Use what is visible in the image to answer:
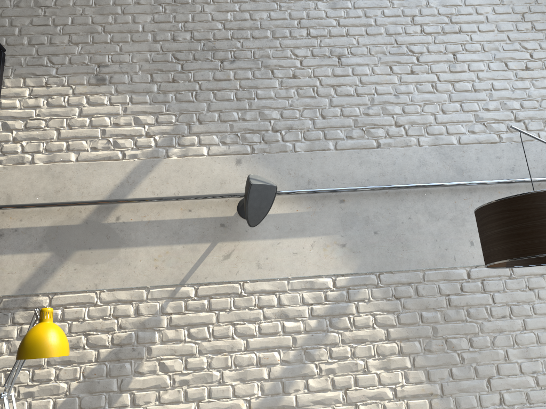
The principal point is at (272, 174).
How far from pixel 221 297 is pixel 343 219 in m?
0.87

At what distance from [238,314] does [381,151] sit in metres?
1.35

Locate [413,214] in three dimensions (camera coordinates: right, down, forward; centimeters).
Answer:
(87, 25, 292)

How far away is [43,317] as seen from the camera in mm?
1986

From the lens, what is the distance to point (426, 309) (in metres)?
2.76

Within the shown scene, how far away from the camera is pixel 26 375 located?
2541mm

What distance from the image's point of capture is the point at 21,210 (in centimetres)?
281

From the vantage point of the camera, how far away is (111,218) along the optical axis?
111 inches

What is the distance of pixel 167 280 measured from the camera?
2.73 meters

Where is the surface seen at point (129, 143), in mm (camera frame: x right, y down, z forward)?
(-903, -192, 2977)

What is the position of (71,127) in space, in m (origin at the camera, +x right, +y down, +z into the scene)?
(-1.28, -0.29, 2.99)

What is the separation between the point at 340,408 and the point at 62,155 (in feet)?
7.23

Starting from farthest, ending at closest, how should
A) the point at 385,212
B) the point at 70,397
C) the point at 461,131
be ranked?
the point at 461,131 > the point at 385,212 > the point at 70,397

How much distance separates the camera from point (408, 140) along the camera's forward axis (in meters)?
3.08

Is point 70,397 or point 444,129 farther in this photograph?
point 444,129

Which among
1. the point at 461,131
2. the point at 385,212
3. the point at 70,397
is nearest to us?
the point at 70,397

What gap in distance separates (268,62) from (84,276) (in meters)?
1.78

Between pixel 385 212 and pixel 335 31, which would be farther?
pixel 335 31

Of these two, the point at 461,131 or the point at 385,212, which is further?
the point at 461,131

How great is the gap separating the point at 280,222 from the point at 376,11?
5.57ft

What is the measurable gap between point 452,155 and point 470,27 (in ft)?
3.31

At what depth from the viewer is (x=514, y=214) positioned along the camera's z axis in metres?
2.03

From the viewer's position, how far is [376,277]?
9.18ft
